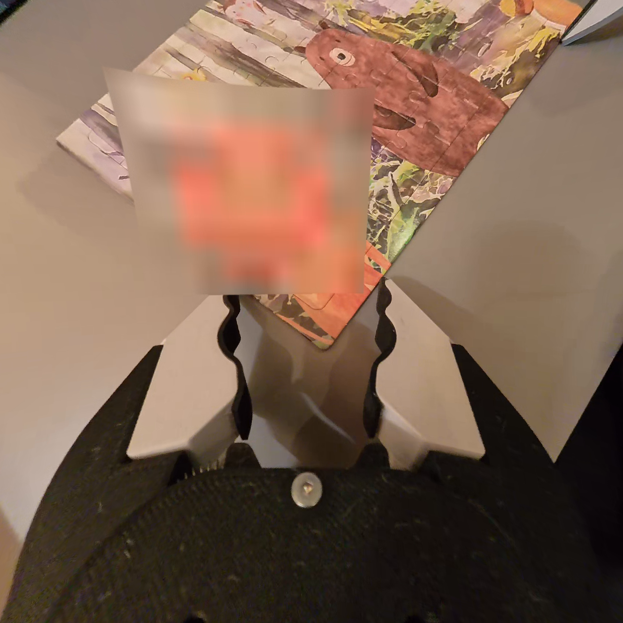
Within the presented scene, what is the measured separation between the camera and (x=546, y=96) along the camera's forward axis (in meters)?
0.172

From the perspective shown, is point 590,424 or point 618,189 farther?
point 618,189

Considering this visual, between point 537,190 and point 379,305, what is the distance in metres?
0.126

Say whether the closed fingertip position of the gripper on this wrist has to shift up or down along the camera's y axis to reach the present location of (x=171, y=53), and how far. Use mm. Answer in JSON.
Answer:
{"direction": "up", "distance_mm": 163}

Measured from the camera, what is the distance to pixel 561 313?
146 mm

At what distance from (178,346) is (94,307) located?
0.097 metres

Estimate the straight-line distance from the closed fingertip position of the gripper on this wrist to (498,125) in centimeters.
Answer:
16.0

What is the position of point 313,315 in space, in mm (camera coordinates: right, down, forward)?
(1, 2, 146)

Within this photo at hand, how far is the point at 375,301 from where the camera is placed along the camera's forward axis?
0.147 meters

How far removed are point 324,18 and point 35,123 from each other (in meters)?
0.208

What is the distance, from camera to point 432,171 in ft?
0.531

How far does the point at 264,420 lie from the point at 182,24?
0.892 feet

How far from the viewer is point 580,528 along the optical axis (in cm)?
4.9

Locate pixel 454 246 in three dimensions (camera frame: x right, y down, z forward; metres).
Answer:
(0.084, -0.038, 0.153)

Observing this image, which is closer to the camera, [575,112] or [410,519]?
[410,519]

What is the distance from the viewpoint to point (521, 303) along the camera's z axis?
0.147 metres

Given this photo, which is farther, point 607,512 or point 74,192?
point 74,192

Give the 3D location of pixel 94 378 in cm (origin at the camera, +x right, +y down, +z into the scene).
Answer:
(-11.7, 3.6, 14.0)

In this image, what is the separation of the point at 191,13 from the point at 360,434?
30.2 centimetres

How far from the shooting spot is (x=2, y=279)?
0.495 ft

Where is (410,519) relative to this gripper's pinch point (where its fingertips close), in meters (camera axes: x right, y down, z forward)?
(0.018, 0.051, -0.106)

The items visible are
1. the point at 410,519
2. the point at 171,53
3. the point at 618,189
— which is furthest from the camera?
the point at 171,53

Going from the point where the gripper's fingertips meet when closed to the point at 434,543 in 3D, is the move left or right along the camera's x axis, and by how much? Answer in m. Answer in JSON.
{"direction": "right", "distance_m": 0.021}

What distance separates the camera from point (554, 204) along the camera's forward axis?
0.157 metres

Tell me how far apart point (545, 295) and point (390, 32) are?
203mm

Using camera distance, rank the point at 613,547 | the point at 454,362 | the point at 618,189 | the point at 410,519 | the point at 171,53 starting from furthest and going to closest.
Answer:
the point at 171,53 → the point at 618,189 → the point at 613,547 → the point at 454,362 → the point at 410,519

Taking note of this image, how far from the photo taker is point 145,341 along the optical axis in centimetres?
14.4
